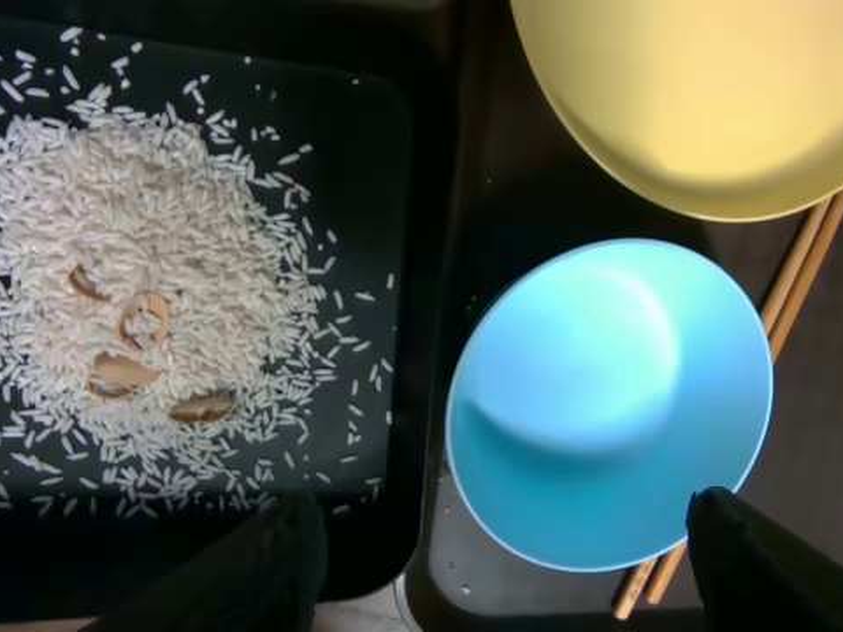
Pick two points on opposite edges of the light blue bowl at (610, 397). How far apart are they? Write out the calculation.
Actual size ~ 12.1 cm
Opposite edges: (481, 525), (733, 281)
Apparent size = sqrt((733 - 481)**2 + (525 - 281)**2) = 351 px
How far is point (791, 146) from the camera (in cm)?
23.6
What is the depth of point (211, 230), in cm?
19.1
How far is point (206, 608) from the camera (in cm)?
6.6
